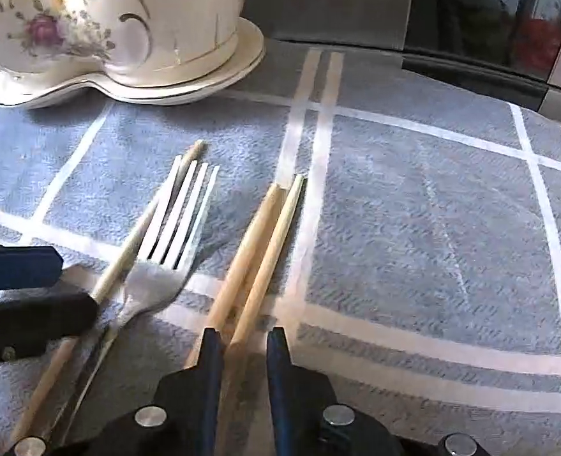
What distance separates the cloth located at (424, 225) from the camera, in meters? Format: JSON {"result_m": 0.158}
What's the distance to the cream floral two-pot utensil holder located at (99, 1) from the camera position, in meters? Format: JSON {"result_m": 0.134}
Straight-line distance, the cream floral two-pot utensil holder located at (99, 1) to the cloth located at (424, 225), in meters? Format: JSON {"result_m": 0.168}
What's the depth to the single chopstick located at (124, 263), in meters? Format: JSON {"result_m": 0.149}
